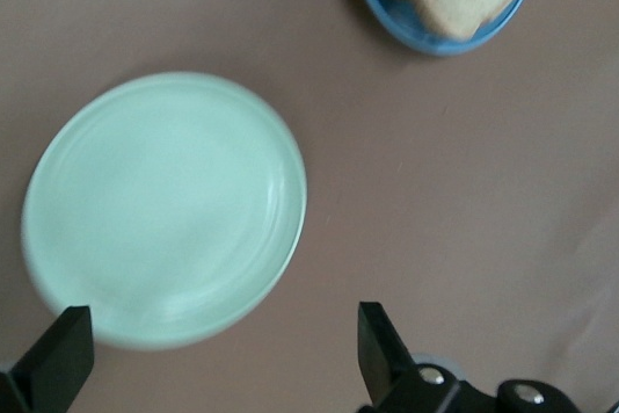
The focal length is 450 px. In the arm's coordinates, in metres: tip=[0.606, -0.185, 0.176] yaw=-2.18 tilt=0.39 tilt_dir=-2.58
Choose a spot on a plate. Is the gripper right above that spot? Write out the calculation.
Plate: pixel (164, 208)
Spot straight below the gripper: (155, 178)
Error right in the image ≈ 0.005 m
Error up in the image ≈ -0.025 m
Image right, in the arm's axes = (cos(yaw), sin(yaw)) = (cos(-2.18), sin(-2.18)) = (-0.572, -0.820)
Image up, in the arm's axes = (-sin(yaw), cos(yaw)) = (0.820, -0.572)
Move = error right × image right + error up × image up = 0.005 × (-0.572, -0.820) + (-0.025) × (0.820, -0.572) = (-0.023, 0.010) m
Target = tip + move = (0.606, -0.185) + (-0.023, 0.010) = (0.583, -0.175) m
Length of the move = √((-0.023)² + 0.010²) = 0.025 m
Lined up (within 0.02 m)? 0.025 ≥ 0.02, so no
